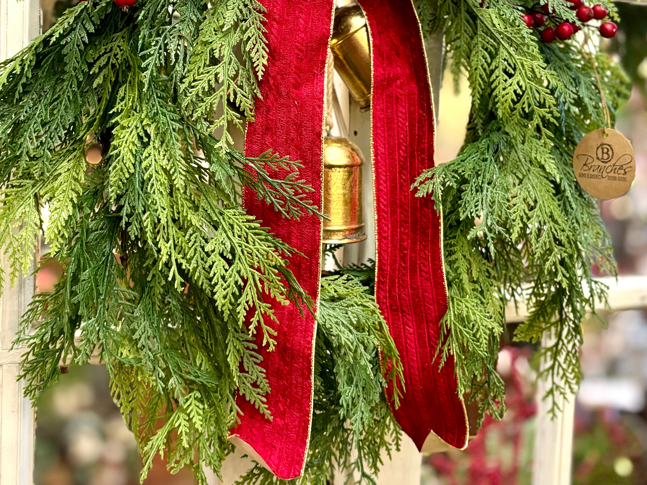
If you measured the tag string at (598, 84) with a tape, what would you get along its longest side in cm?
Answer:
8.2
Could you tell me how long the brass bell at (342, 192) is in the real world in cm?
Answer:
8.3
What's the round kraft paper tag at (604, 164)'s width in cm?
Answer:
4.8
